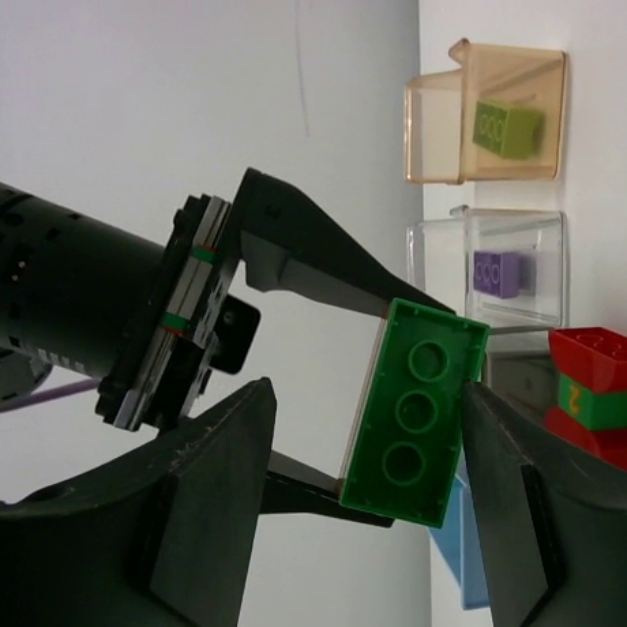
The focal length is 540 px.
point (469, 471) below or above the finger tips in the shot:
Below
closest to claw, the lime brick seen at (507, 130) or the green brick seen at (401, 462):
The green brick
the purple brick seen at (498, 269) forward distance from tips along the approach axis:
18.9 centimetres
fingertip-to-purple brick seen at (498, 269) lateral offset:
Right 8.4 centimetres
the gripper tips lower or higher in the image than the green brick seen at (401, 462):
Higher
